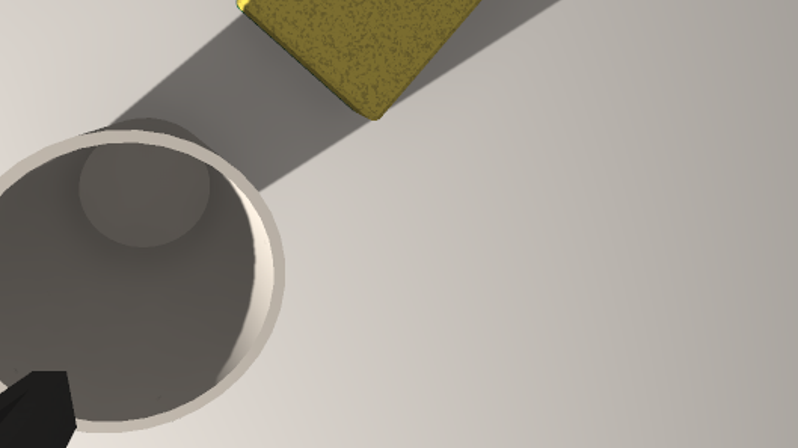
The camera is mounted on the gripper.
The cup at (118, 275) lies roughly 19 cm from the fingertips.
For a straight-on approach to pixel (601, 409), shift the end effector 9 cm to the right and 19 cm down.
